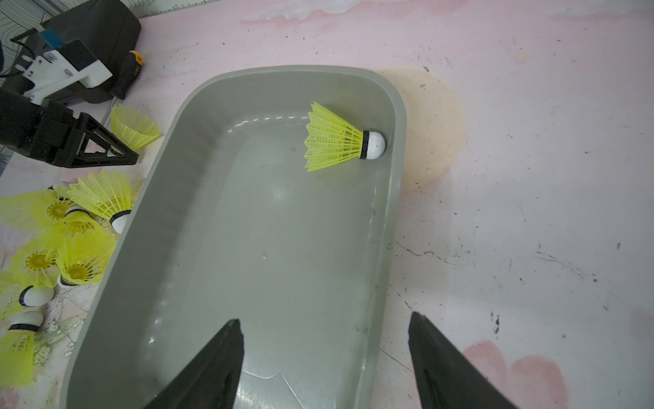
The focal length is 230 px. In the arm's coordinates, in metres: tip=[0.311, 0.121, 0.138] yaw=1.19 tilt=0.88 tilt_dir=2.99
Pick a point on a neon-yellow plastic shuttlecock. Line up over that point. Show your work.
Neon-yellow plastic shuttlecock: pixel (135, 128)
Where the gripper would land: (360, 314)
Gap right in the picture: about -0.339 m
Gap up in the picture: about 0.240 m
Picture right, in the arm's axes = (cos(yaw), sin(yaw)) = (cos(1.19), sin(1.19)) = (0.372, 0.928)
Picture up, in the arm's axes = (-sin(yaw), cos(yaw)) = (-0.928, 0.372)
Move = gap right * picture right + gap up * picture up = -0.339 * (0.372, 0.928) + 0.240 * (-0.928, 0.372) = (-0.349, -0.225) m
New position = tip + move = (0.311, 0.121) + (-0.349, -0.225) = (-0.038, -0.104) m
Distance to move = sqrt((-0.349)^2 + (-0.225)^2) = 0.415 m
Lined up to begin with (within 0.02 m)? 0.415 >= 0.02, so no
